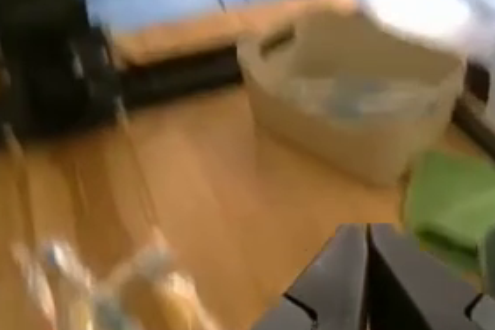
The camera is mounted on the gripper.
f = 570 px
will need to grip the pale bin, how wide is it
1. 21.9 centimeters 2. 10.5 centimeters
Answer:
1. 21.9 centimeters
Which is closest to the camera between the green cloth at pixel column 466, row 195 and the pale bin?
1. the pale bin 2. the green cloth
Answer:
2. the green cloth
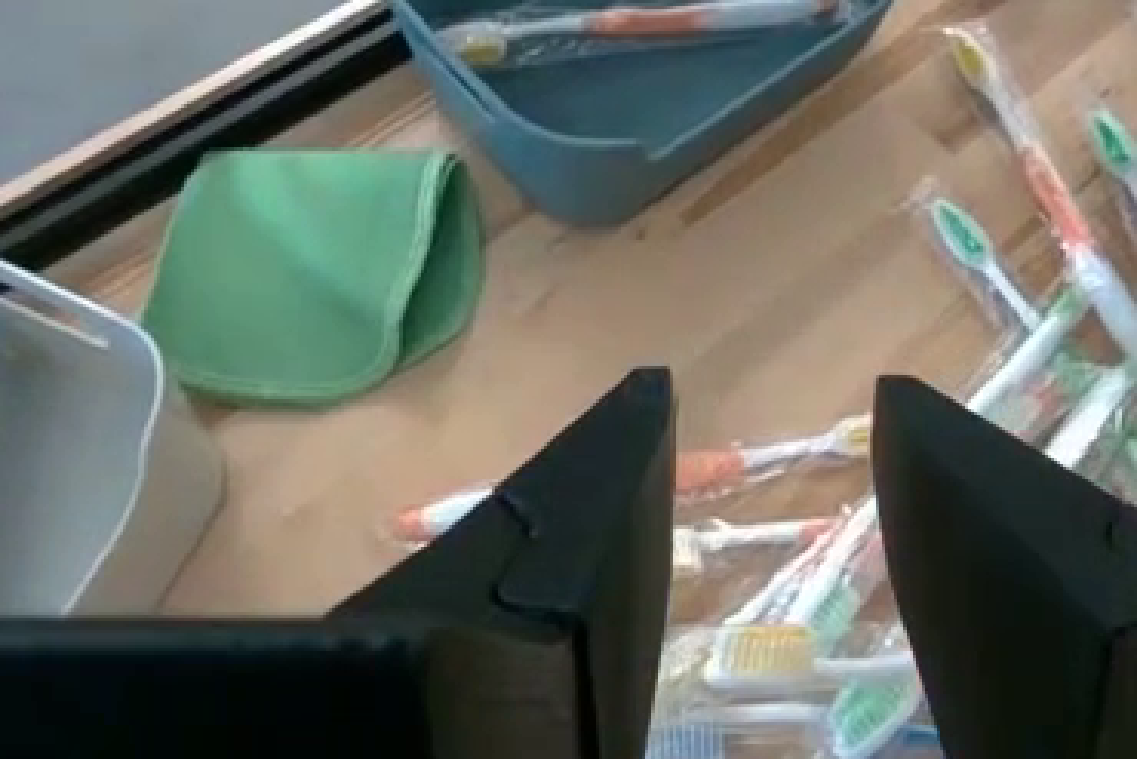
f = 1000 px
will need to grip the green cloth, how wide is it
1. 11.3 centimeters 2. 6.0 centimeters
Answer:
1. 11.3 centimeters
